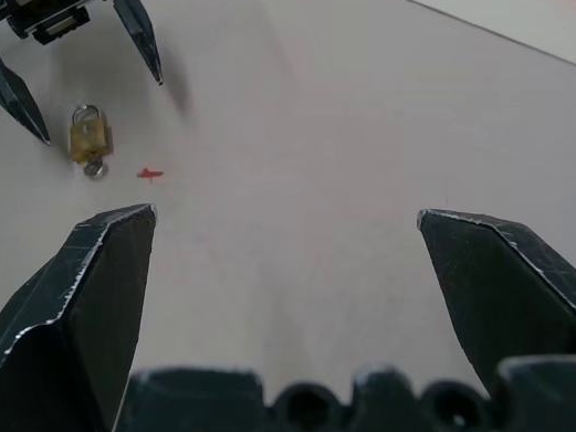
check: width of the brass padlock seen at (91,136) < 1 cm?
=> No
